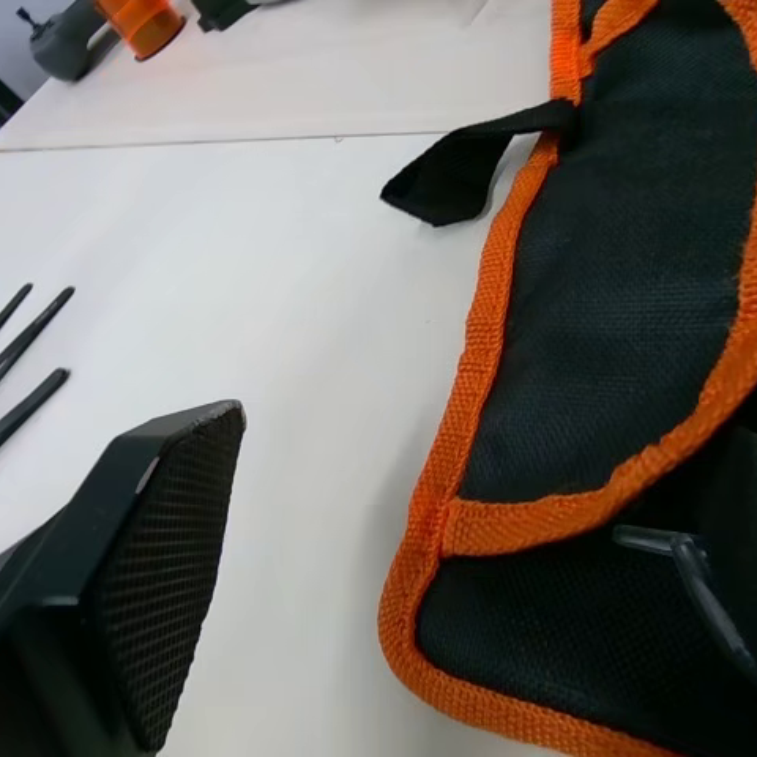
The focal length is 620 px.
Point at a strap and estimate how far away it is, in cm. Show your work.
Pixel: (467, 158)
Edge pixels: (410, 215), (561, 96)
Size in pixels = √((561 - 410)² + (215 - 96)²) = 192 px
Actual size ≈ 5.1 cm
Depth = focal length × actual size / size in pixels = 620 × 5.1 / 192 = 16.5 cm
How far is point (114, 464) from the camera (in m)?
0.071
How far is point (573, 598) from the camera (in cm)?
9.6
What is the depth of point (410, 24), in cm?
27.4
